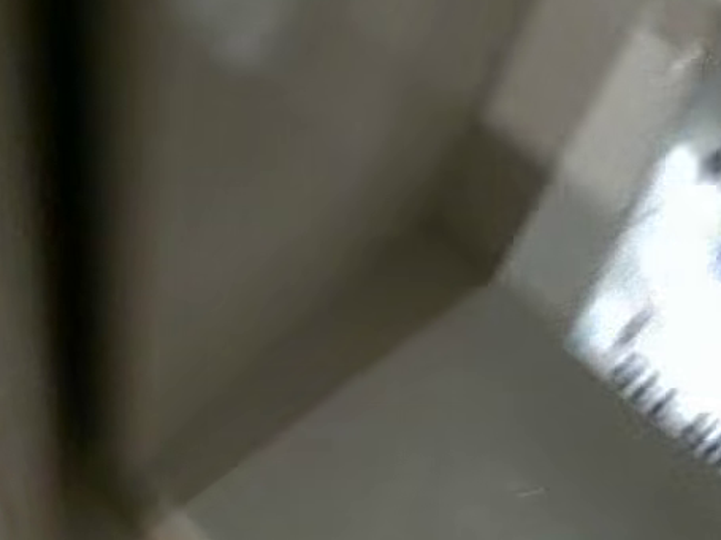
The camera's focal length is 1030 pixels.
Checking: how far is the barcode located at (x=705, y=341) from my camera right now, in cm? Looks like 29.3 cm.
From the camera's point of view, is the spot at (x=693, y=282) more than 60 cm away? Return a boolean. false
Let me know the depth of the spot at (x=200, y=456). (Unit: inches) Somewhere near 12.4 in.
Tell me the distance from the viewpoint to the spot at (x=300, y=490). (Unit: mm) About 318 mm.
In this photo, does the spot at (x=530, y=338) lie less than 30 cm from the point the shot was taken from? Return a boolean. false
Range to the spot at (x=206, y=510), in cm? I'd say 30.9 cm.
